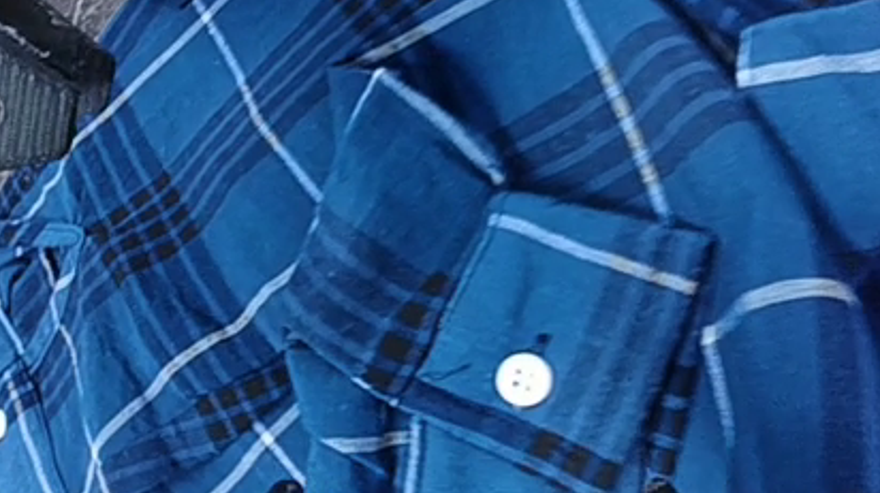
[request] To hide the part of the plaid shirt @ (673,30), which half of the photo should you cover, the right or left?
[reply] right
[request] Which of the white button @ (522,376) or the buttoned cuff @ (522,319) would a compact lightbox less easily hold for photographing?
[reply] the buttoned cuff
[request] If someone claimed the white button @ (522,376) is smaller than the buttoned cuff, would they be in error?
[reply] no
